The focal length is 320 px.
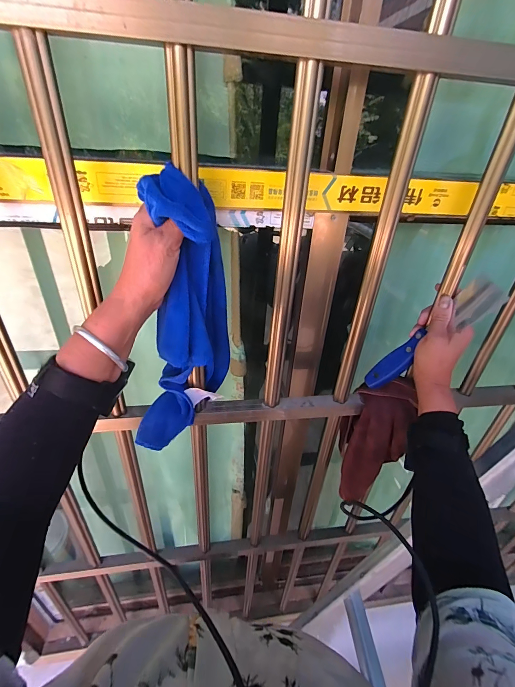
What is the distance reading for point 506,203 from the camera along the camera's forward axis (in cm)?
44.6

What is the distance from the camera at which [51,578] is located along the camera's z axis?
0.679m

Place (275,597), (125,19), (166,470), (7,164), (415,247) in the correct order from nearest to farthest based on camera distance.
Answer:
(125,19), (7,164), (415,247), (166,470), (275,597)

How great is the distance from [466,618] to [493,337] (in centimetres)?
37.9

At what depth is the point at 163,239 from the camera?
12.00 inches

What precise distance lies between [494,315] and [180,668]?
563 mm

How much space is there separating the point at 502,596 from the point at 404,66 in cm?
50.2

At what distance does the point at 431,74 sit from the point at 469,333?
0.959 ft

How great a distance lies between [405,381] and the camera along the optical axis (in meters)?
0.517

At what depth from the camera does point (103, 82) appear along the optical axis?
42.7 centimetres

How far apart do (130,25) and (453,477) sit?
0.525m

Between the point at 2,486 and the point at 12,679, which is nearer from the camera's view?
the point at 12,679

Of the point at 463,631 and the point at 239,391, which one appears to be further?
the point at 239,391

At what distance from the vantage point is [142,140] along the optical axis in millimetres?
460

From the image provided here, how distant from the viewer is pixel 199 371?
1.482 ft

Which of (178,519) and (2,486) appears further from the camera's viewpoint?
(178,519)

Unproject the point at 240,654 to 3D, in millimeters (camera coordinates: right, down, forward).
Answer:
(-14, 259, 270)

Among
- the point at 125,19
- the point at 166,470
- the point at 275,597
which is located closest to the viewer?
the point at 125,19

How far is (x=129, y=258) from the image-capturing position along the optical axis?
313 millimetres

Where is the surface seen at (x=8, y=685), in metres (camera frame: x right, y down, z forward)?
(-0.153, 0.210, 0.199)

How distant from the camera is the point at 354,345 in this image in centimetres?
46.6

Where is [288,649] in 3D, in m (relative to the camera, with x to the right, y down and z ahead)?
(0.028, 0.272, 0.288)

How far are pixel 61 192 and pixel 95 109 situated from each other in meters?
0.208
